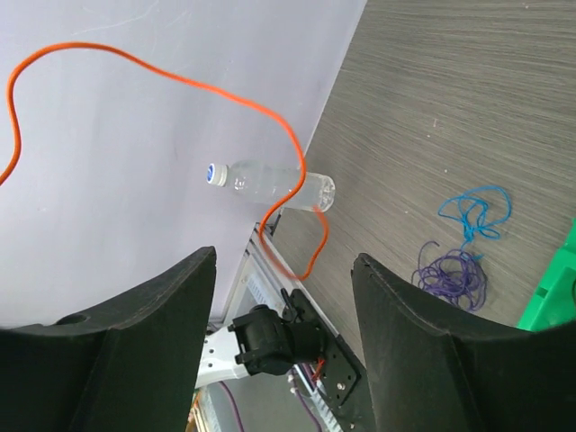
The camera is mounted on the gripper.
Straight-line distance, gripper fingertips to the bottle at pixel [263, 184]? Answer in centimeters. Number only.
38
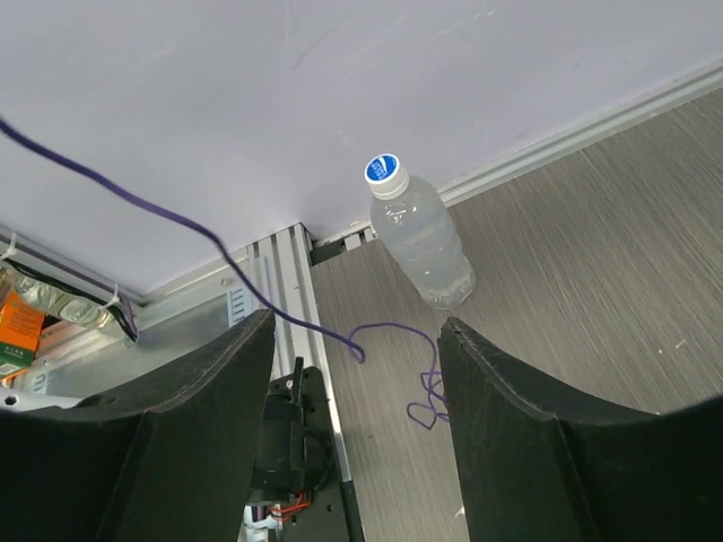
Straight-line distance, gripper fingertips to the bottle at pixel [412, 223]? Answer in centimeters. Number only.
23
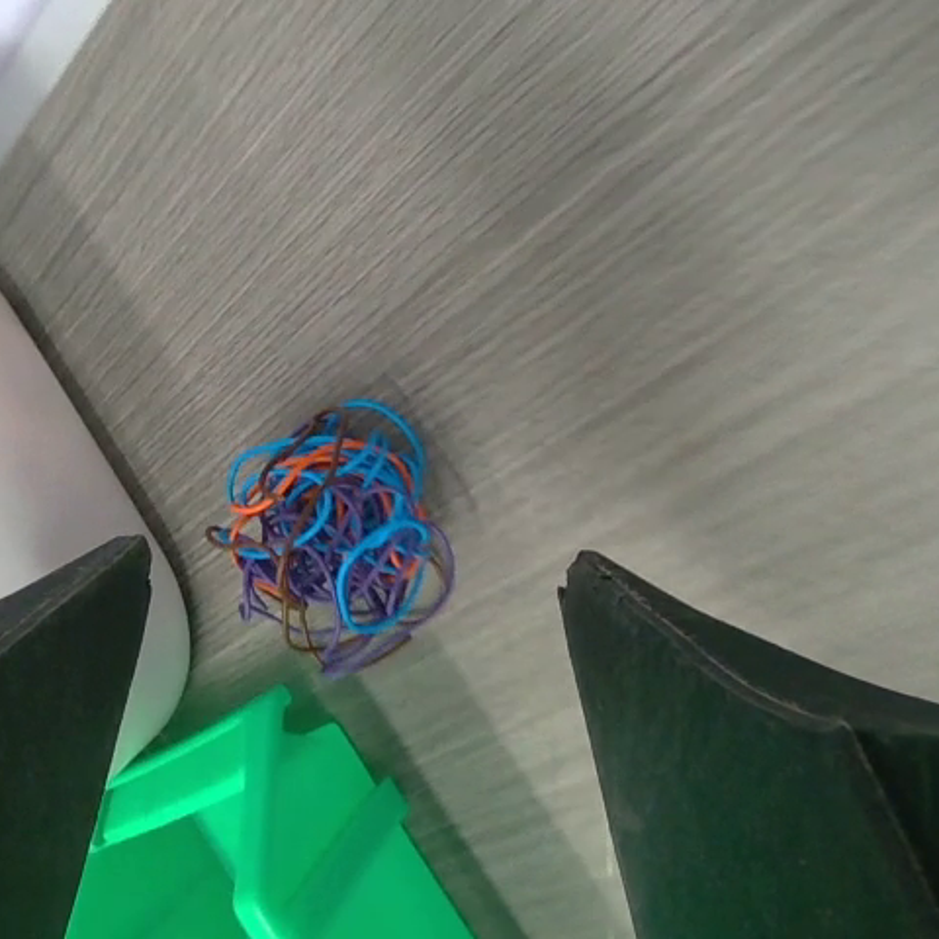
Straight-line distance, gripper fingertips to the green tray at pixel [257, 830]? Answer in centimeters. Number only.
12
